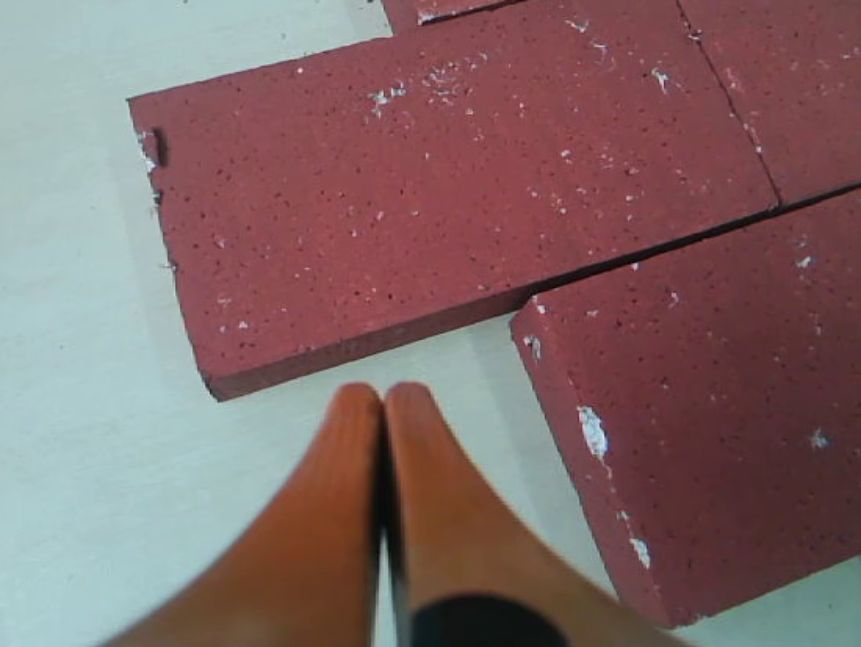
Given the gripper's current pointing direction, how far ahead of the fingertips is the point seen at (728, 400) (inches)? Answer: 5.5in
In this picture, the point seen at (439, 180) is left of the gripper or right? Answer: Right
For the point seen at (728, 400), what's the left/right correction for the gripper (inches)? Answer: Right 4.9in
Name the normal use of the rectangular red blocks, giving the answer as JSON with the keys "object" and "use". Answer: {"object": "brick", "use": "building walls or paving surfaces"}
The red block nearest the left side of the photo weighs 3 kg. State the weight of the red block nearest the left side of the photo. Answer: 3 kg
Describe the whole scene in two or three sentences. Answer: Several flat, reddish brick-like blocks with chipped, speckled surfaces are laid close together in staggered rows on a pale surface. Two blurry orange gripper fingers reach in from the bottom edge, pressed together at their tips.
